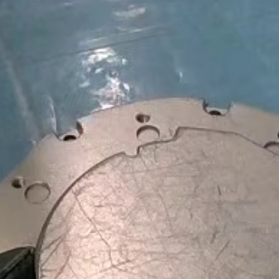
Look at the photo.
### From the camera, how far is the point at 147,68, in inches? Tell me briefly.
The depth of the point at 147,68 is 8.0 inches.

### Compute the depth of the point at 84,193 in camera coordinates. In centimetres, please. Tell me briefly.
The range from the camera to the point at 84,193 is 10.6 centimetres.

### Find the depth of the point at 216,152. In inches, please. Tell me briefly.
The point at 216,152 has a depth from the camera of 4.4 inches.

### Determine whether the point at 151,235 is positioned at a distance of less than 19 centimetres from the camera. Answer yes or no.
Yes.

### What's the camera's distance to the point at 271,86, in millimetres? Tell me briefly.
From the lens, the point at 271,86 is about 188 millimetres away.

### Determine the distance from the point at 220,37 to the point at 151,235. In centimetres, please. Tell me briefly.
Going straight from the point at 220,37 to the point at 151,235 covers 12.4 centimetres.

